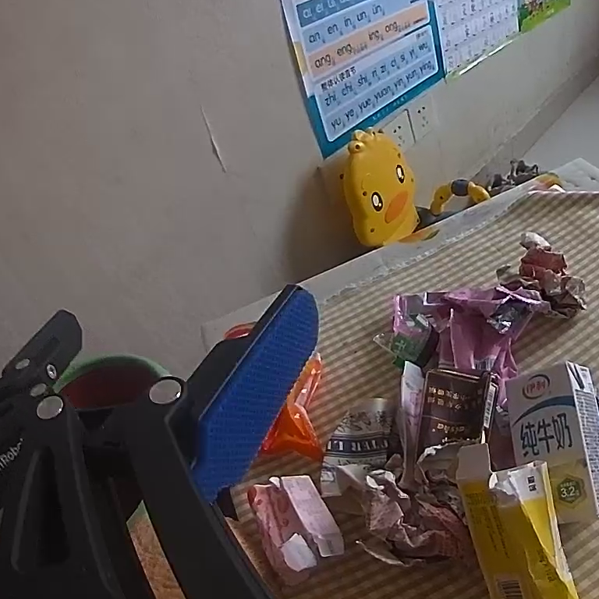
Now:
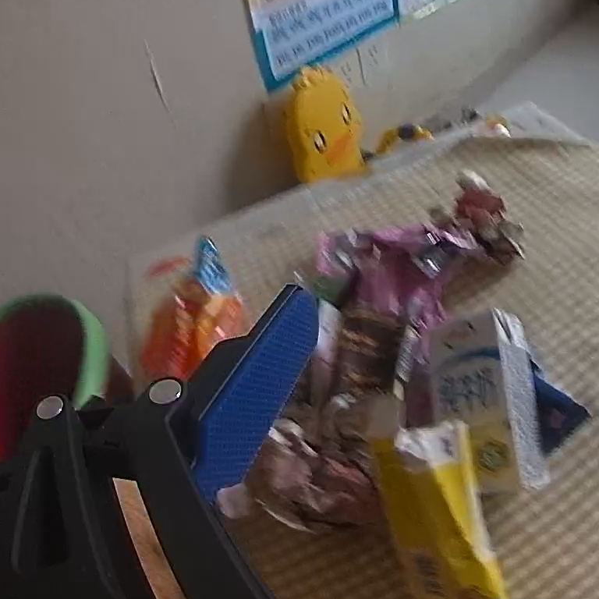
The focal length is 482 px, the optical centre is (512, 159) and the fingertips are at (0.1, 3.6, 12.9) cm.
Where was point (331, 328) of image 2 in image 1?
[415, 385]
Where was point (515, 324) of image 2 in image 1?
[586, 373]
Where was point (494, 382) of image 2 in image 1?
[569, 426]
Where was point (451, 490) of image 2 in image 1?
[538, 521]
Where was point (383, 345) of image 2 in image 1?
[465, 397]
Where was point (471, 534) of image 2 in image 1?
[554, 558]
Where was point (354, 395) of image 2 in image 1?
[442, 444]
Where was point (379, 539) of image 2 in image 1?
[466, 569]
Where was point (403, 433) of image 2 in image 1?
[493, 475]
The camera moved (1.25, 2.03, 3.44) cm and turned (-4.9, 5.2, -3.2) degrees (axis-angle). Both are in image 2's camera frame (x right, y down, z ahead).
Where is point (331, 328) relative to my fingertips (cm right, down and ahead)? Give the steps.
In image 1: (415, 385)
Lens distortion: too large to triangulate
Depth by eye ~ 30.8 cm
Right of the camera ~ -12.8 cm
Down from the camera ~ 12.0 cm
Offset = (right, down, depth) - fingertips = (-12.8, 12.0, 30.8) - (0.1, 3.6, 12.9) = (-12.9, 8.4, 17.9) cm
Would closing now pinch that exact spot? no
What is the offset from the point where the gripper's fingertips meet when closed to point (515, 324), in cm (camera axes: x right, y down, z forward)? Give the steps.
In image 1: (586, 373)
Lens distortion: too large to triangulate
Depth by eye ~ 29.0 cm
Right of the camera ~ 0.2 cm
Down from the camera ~ 10.4 cm
Offset = (right, down, depth) - fingertips = (0.2, 10.4, 29.0) - (0.1, 3.6, 12.9) = (0.1, 6.8, 16.1) cm
Would closing now pinch that exact spot? no
